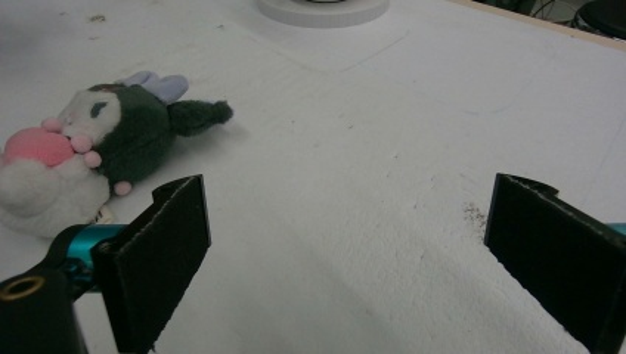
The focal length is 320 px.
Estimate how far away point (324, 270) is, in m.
0.162
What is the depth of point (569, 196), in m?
0.189
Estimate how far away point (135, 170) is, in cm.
19.1
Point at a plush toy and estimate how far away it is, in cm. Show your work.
Pixel: (74, 161)
Edge pixels: (70, 102), (132, 186)
Size in pixels = sqrt((132 - 70)^2 + (186 - 102)^2) = 104 px
Actual size: about 5.8 cm
Distance = focal length * actual size / size in pixels = 320 * 5.8 / 104 = 17.8 cm
